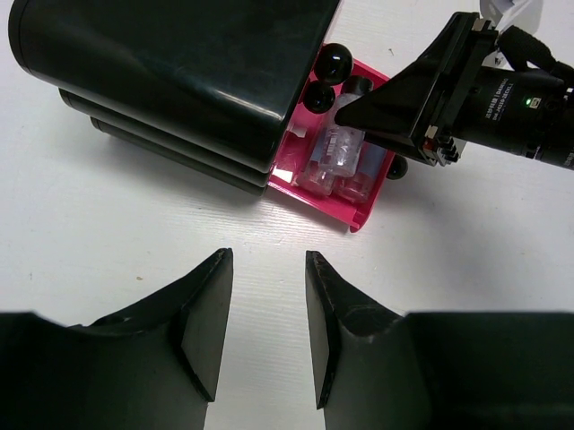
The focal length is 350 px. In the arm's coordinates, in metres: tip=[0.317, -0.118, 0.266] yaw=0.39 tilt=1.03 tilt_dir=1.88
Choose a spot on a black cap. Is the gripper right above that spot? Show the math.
Black cap: at (360, 85)
Going straight down, the gripper lands at: (247, 265)
Gap right in the picture ≈ 0.097 m
Gap up in the picture ≈ 0.163 m
Picture right, in the arm's axes = (cos(yaw), sin(yaw)) = (cos(0.39), sin(0.39)) = (0.925, 0.380)
Picture up, in the arm's axes = (-sin(yaw), cos(yaw)) = (-0.380, 0.925)
Move = gap right × picture right + gap up × picture up = 0.097 × (0.925, 0.380) + 0.163 × (-0.380, 0.925) = (0.028, 0.188) m
Goal = tip + move = (0.317, -0.118) + (0.028, 0.188) = (0.345, 0.070) m
Length of the move = √(0.028² + 0.188²) = 0.190 m
Lined up (within 0.02 m)? 0.190 ≥ 0.02, so no
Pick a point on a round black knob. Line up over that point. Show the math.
Round black knob: at (334, 64)
Going straight down, the gripper lands at: (247, 265)
Gap right in the picture ≈ 0.058 m
Gap up in the picture ≈ 0.150 m
Picture right, in the arm's axes = (cos(yaw), sin(yaw)) = (cos(0.39), sin(0.39)) = (0.925, 0.380)
Picture up, in the arm's axes = (-sin(yaw), cos(yaw)) = (-0.380, 0.925)
Move = gap right × picture right + gap up × picture up = 0.058 × (0.925, 0.380) + 0.150 × (-0.380, 0.925) = (-0.003, 0.161) m
Goal = tip + move = (0.317, -0.118) + (-0.003, 0.161) = (0.314, 0.043) m
Length of the move = √((-0.003)² + 0.161²) = 0.161 m
Lined up before the move (within 0.02 m)? 0.161 ≥ 0.02, so no
